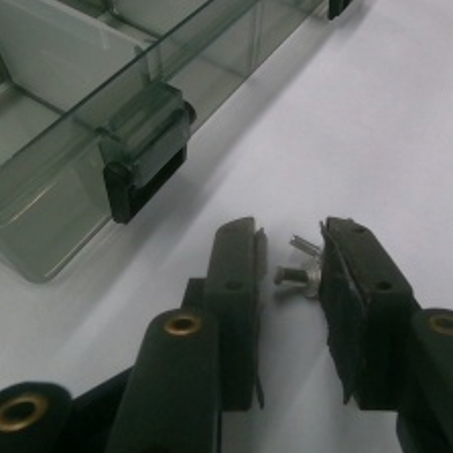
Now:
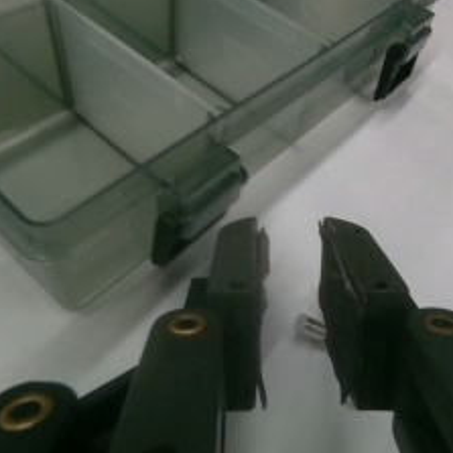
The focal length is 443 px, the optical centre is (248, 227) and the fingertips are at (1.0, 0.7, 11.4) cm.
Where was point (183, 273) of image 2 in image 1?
[151, 230]
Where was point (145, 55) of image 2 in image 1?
[68, 4]
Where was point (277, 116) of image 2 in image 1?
[217, 45]
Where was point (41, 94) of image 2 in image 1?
out of view
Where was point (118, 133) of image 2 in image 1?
[59, 95]
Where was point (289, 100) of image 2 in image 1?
[227, 25]
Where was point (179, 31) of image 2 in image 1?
out of view
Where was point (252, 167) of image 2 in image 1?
[207, 107]
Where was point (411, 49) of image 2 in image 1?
out of view
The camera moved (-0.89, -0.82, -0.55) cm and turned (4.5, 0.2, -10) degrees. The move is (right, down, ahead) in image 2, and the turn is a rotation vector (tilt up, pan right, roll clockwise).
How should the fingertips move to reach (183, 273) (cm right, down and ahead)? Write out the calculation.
Same point in image 1: (151, 230)
Lens distortion: small
With the camera's turn undone = (151, 230) rotated by (-4.5, -0.2, 10) degrees = (147, 248)
Shift in x = 147 - 183 = -36 px
Pixels from centre = 147 - 248 = -101 px
Depth = (focal length × move right - pixels from centre × move ahead) / shift = (443 × (-0.89) - (-101) × (-0.55)) / (-36) = (-394.27 - 55.55) / (-36) = -449.82 / (-36) = 12.5 cm
Right of the camera = (x - centre x) × depth / focal length = (183 - 248) × 12.5 / 443 = -1.8 cm
Down from the camera = (y - centre y) × depth / focal length = (273 - 227) × 12.5 / 443 = 1.3 cm
From the fingertips = (right, down, depth) - fingertips = (-1.8, 1.3, 12.5) - (1.0, 0.7, 11.4) = (-2.8, 0.6, 1.1) cm
Between the fingers? maybe
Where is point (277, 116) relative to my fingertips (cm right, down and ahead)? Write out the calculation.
Same point in image 1: (217, 45)
Lens distortion: small
With the camera's turn undone = (217, 45) rotated by (-4.5, -0.2, 10) degrees = (245, 82)
Shift in y = 82 - 116 = -34 px
Pixels from centre = 82 - 227 = -145 px
Depth = (focal length × move down - pixels from centre × move ahead) / shift = (443 × (-0.82) - (-145) × (-0.55)) / (-34) = (-363.26 - 79.75) / (-34) = -443.01 / (-34) = 13.0 cm
Right of the camera = (x - centre x) × depth / focal length = (277 - 248) × 13.0 / 443 = 0.9 cm
Down from the camera = (y - centre y) × depth / focal length = (116 - 227) × 13.0 / 443 = -3.3 cm
From the fingertips = (right, down, depth) - fingertips = (0.9, -3.3, 13.0) - (1.0, 0.7, 11.4) = (-0.1, -4.0, 1.6) cm
Between the fingers? no
